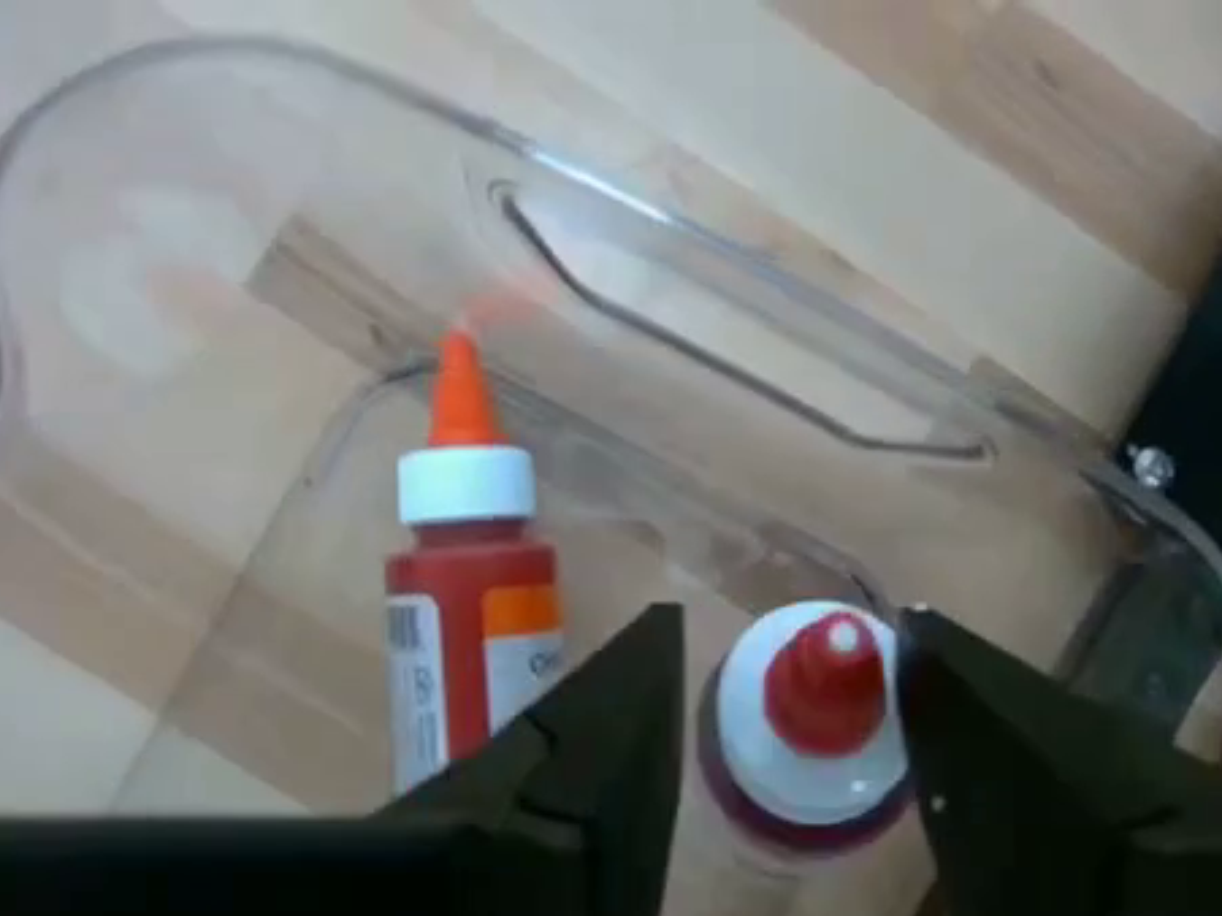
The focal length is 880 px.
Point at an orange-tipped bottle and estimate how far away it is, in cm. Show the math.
Position in the image: (472, 567)
Edge pixels: (387, 561), (552, 553)
Size in pixels = sqrt((552 - 387)^2 + (561 - 553)^2) = 165 px
Physical size ≈ 3.2 cm
Depth = focal length * physical size / size in pixels = 880 * 3.2 / 165 = 17.1 cm
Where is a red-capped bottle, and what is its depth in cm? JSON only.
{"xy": [797, 730], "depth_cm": 10.8}
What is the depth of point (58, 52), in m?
0.201
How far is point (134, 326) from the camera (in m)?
0.199
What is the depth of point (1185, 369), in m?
0.211
